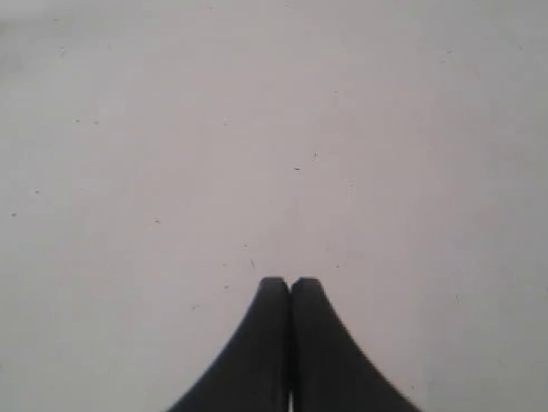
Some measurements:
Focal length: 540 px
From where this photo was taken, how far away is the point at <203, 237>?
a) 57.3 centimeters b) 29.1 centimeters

b

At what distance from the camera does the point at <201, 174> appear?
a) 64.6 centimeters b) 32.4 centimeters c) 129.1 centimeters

b

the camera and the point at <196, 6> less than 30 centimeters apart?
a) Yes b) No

b

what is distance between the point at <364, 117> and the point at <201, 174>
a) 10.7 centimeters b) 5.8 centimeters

a

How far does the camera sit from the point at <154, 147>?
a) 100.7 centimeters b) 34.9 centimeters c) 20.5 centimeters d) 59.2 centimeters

b

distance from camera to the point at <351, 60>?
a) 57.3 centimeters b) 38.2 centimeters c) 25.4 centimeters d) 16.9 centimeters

b

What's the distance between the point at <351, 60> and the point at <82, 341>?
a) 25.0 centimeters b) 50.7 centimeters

a

